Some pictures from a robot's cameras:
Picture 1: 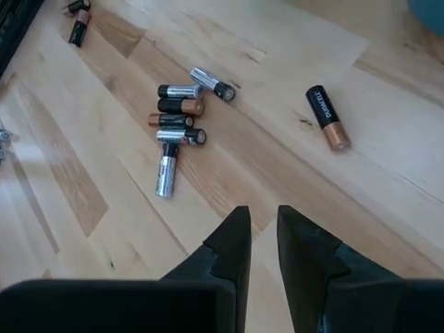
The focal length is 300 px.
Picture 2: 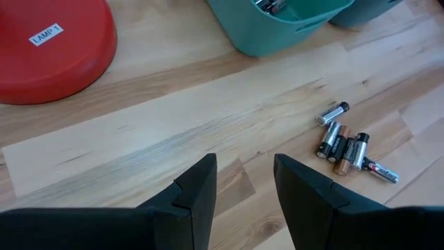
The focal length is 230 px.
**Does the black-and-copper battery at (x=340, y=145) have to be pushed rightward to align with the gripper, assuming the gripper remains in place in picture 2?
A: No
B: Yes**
A: No

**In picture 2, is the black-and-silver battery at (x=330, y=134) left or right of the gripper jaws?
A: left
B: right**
B: right

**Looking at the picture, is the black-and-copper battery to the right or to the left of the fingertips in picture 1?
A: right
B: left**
A: right

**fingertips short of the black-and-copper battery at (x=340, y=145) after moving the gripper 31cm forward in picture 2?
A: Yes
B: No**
B: No

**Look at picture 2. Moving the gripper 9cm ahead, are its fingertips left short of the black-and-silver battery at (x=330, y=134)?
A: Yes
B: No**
A: Yes

